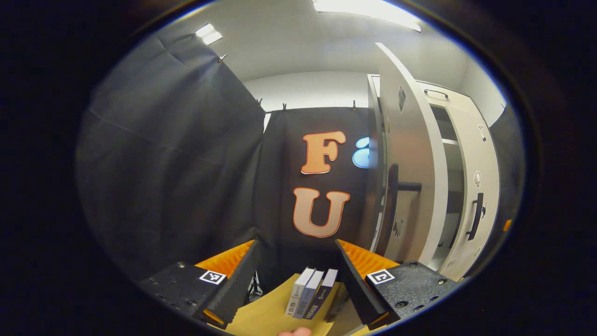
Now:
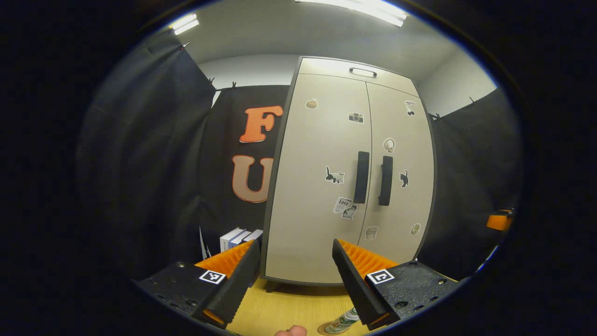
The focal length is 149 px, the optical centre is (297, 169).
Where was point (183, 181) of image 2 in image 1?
[237, 214]
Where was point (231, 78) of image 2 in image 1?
[280, 99]
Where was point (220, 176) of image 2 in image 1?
[279, 208]
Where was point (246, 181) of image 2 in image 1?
[310, 215]
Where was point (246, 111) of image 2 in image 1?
[304, 137]
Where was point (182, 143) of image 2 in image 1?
[235, 172]
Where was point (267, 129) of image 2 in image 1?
[331, 158]
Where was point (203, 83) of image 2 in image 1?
[251, 104]
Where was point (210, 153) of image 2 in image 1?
[266, 184]
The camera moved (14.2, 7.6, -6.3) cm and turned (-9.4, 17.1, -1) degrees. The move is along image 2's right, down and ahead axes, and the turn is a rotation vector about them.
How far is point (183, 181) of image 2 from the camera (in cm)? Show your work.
Match in image 1: (237, 214)
Lens distortion: too large to triangulate
Depth ~ 71.0 cm
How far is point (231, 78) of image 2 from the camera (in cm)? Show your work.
Match in image 1: (280, 99)
Lens distortion: too large to triangulate
Depth ~ 114.8 cm
